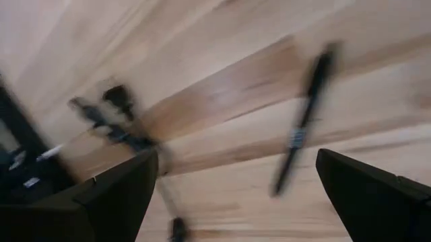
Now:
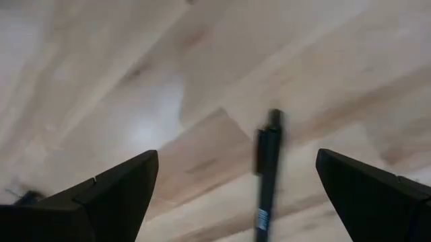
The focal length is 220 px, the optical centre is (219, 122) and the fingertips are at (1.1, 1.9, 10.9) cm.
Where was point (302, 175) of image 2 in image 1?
[341, 108]
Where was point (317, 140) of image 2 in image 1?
[360, 76]
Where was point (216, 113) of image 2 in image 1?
[285, 39]
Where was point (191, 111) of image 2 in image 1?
[267, 35]
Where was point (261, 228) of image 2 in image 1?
[291, 150]
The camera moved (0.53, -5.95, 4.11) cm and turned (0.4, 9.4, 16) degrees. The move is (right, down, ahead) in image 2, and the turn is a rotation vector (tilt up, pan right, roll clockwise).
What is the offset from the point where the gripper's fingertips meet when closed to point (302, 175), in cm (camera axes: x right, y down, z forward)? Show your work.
Match in image 1: (341, 108)
Lens distortion: small
Without the rotation = (341, 108) rotated by (-0.4, -9.4, -16) degrees = (290, 84)
Parallax in y = 84 - 175 = -91 px
Pixels from centre = 84 - 122 = -38 px
Depth = (focal length · move down - pixels from centre · move ahead) / parallax = (220 · (-5.95) - (-38) · 4.11) / (-91) = (-1309 - (-156.18)) / (-91) = -1152.82 / (-91) = 12.7 cm
Right of the camera = (x - centre x) · depth / focal length = (302 - 219) · 12.7 / 220 = 4.8 cm
Down from the camera = (y - centre y) · depth / focal length = (175 - 122) · 12.7 / 220 = 3.1 cm
From the fingertips = (right, down, depth) - fingertips = (4.8, 3.1, 12.7) - (1.1, 1.9, 10.9) = (3.7, 1.2, 1.8) cm
Between the fingers? maybe
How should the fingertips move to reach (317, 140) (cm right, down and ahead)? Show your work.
Match in image 1: (360, 76)
Lens distortion: small
Without the rotation = (360, 76) rotated by (-0.4, -9.4, -16) degrees = (298, 52)
Parallax in y = 52 - 140 = -88 px
Pixels from centre = 52 - 122 = -70 px
Depth = (focal length · move down - pixels from centre · move ahead) / parallax = (220 · (-5.95) - (-70) · 4.11) / (-88) = (-1309 - (-287.7)) / (-88) = -1021.3 / (-88) = 11.6 cm
Right of the camera = (x - centre x) · depth / focal length = (317 - 219) · 11.6 / 220 = 5.2 cm
Down from the camera = (y - centre y) · depth / focal length = (140 - 122) · 11.6 / 220 = 0.9 cm
From the fingertips = (right, down, depth) - fingertips = (5.2, 0.9, 11.6) - (1.1, 1.9, 10.9) = (4.1, -1.0, 0.7) cm
Between the fingers? maybe
